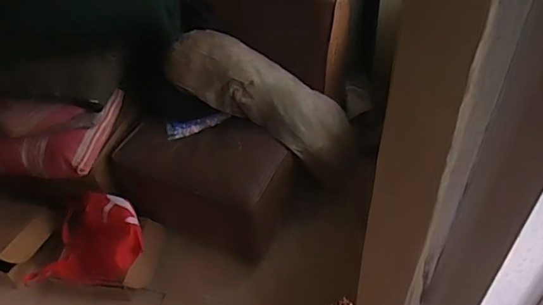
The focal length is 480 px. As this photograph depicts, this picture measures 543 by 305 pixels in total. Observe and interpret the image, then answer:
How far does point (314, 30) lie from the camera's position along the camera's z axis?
5.258ft

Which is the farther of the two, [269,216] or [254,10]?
[254,10]

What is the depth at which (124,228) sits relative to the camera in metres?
1.452

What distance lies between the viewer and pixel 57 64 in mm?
1511

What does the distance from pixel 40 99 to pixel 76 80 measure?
12.5 centimetres

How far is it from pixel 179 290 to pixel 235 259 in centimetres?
20.6

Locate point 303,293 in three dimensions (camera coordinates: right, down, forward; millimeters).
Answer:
(103, 454, 1553)

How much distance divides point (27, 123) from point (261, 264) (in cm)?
87.7

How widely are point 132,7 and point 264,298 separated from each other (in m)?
1.004

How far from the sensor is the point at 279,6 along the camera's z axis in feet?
5.386

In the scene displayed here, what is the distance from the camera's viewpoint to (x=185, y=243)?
1.590 meters

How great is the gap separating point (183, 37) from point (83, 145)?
461 millimetres

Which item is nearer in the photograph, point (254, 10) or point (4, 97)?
point (4, 97)

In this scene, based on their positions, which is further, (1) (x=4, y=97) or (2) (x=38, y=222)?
(2) (x=38, y=222)

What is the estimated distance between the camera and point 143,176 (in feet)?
5.186

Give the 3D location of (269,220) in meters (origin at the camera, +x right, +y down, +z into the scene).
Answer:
(-0.005, 0.215, 1.530)

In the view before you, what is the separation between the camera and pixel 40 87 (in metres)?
1.519

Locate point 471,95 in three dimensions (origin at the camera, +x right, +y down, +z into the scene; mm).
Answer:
(85, -25, 207)

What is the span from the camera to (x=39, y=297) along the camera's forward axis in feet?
5.190

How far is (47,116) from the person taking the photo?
5.097 feet

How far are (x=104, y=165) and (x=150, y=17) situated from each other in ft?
1.637
